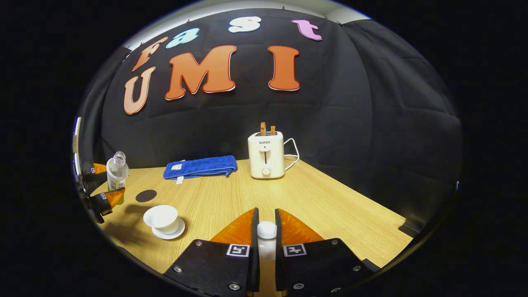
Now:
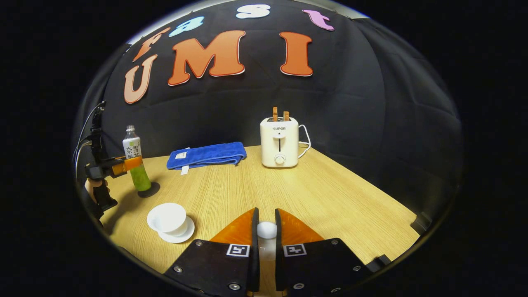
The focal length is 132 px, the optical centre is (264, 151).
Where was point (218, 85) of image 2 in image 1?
[211, 101]
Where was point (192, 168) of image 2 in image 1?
[186, 178]
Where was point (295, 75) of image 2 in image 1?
[282, 90]
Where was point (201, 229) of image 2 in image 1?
[191, 229]
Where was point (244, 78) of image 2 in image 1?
[234, 95]
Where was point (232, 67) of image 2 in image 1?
[223, 83]
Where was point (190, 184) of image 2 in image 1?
[184, 192]
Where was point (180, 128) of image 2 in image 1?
[176, 141]
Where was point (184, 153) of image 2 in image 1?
[179, 165]
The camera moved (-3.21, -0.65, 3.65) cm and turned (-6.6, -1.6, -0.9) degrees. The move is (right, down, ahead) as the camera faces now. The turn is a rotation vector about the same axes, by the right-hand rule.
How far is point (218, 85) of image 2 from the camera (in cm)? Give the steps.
In image 1: (211, 101)
Lens distortion: too large to triangulate
Depth ~ 51.9 cm
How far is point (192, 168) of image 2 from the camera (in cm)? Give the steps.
In image 1: (186, 178)
Lens distortion: too large to triangulate
Depth ~ 49.8 cm
